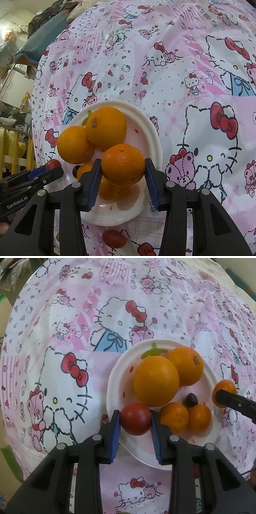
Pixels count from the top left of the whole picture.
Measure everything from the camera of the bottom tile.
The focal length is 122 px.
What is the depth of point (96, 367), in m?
0.158
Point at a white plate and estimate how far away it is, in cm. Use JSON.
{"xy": [114, 376], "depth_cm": 14.8}
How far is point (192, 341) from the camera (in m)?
0.219
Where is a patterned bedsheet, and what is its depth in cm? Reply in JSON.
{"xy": [55, 337], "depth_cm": 13.0}
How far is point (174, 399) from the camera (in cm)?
18.5
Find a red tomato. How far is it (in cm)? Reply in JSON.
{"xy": [135, 418], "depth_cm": 10.4}
